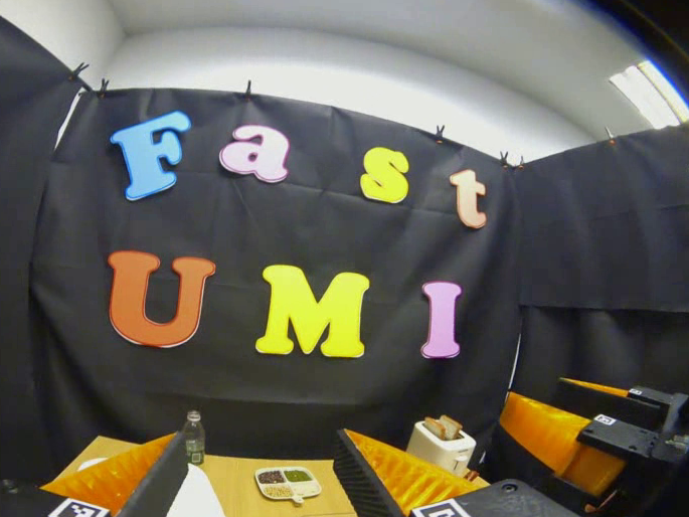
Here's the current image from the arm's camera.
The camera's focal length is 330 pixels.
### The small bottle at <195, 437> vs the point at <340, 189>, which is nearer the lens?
The small bottle at <195, 437>

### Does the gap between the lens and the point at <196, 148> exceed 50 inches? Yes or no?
No

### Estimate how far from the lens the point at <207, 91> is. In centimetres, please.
89.3 centimetres

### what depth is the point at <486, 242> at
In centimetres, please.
110.3 centimetres

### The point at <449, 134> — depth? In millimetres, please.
1255 millimetres

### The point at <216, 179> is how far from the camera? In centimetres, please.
87.5 centimetres

